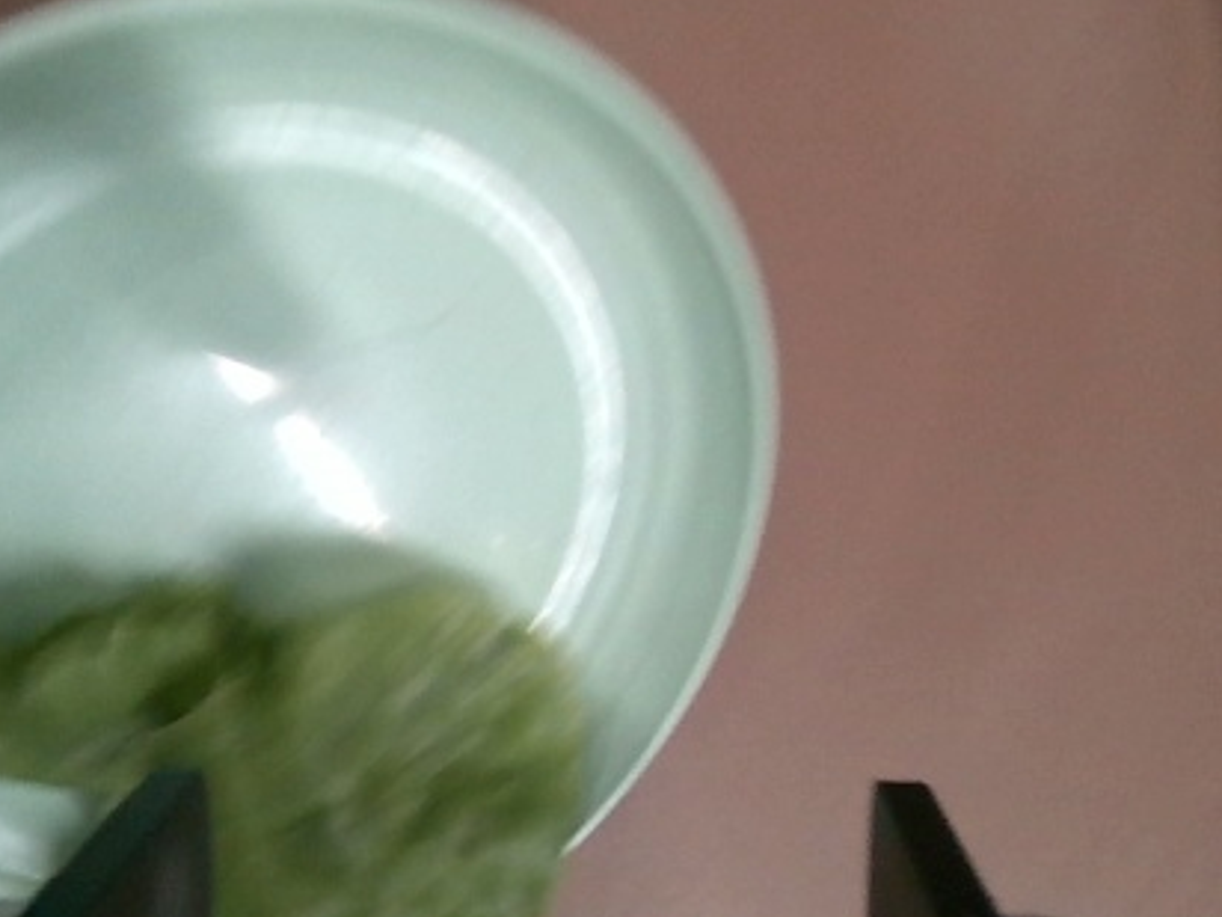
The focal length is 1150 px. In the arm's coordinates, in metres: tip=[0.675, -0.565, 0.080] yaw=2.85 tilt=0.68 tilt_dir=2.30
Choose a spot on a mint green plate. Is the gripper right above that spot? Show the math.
Mint green plate: at (292, 280)
Where the gripper would land: (353, 617)
Gap right in the picture ≈ -0.001 m
Gap up in the picture ≈ 0.065 m
Picture right, in the arm's axes = (cos(yaw), sin(yaw)) = (cos(2.85), sin(2.85)) = (-0.958, 0.287)
Picture up, in the arm's axes = (-sin(yaw), cos(yaw)) = (-0.287, -0.958)
Move = gap right × picture right + gap up × picture up = -0.001 × (-0.958, 0.287) + 0.065 × (-0.287, -0.958) = (-0.018, -0.063) m
Goal = tip + move = (0.675, -0.565) + (-0.018, -0.063) = (0.657, -0.628) m
Length of the move = √((-0.018)² + (-0.063)²) = 0.066 m
Lined up (within 0.02 m)? 0.066 ≥ 0.02, so no
